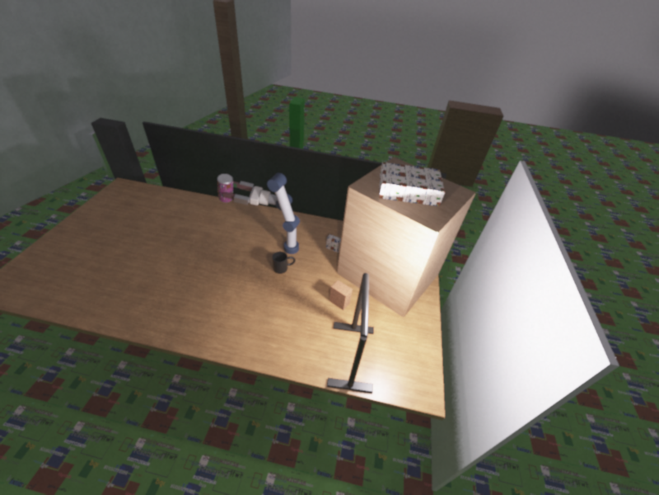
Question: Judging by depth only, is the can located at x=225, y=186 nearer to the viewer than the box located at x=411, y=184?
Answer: nope

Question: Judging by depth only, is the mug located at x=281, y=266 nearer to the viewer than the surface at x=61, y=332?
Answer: yep

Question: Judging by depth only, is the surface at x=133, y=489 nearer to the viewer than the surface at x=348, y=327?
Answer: nope

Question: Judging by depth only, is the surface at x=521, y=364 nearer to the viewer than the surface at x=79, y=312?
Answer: yep

